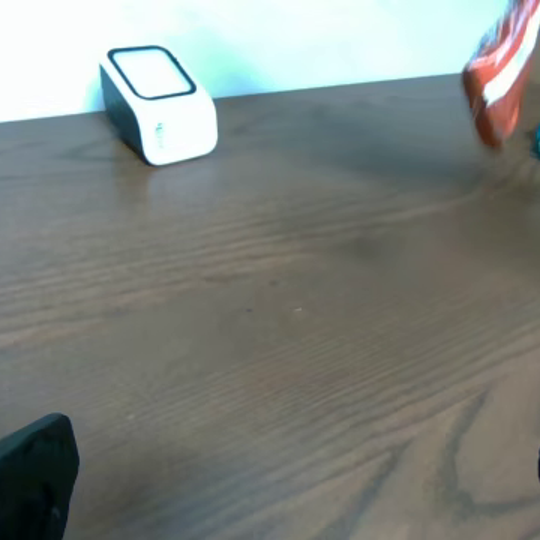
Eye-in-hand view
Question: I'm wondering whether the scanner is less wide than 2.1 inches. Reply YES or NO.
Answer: NO

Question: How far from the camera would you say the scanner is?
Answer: 19.2 inches

